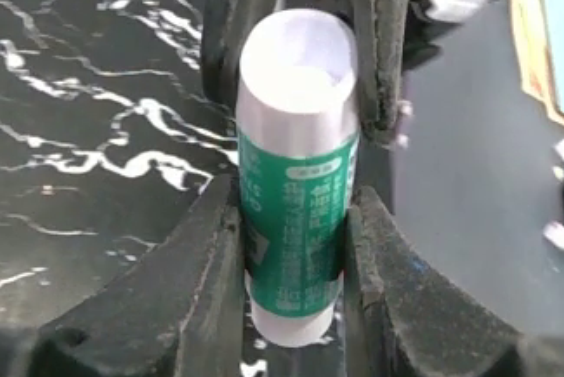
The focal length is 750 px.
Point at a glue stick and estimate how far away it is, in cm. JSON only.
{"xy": [295, 66], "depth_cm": 10.9}
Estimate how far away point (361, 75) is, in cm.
11.3
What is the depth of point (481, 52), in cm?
86.5
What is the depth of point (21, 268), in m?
0.42
